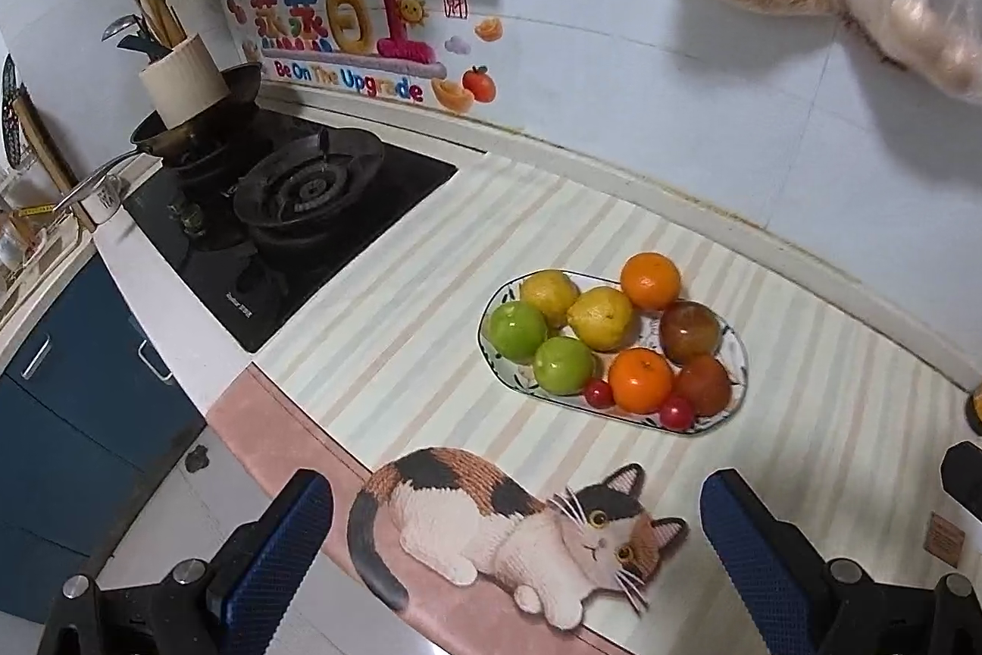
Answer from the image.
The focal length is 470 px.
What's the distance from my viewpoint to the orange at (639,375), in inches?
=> 15.9in
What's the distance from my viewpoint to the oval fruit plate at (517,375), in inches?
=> 17.9in
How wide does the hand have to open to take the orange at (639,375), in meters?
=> 0.060m
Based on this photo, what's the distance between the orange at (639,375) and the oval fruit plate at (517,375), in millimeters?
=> 120mm
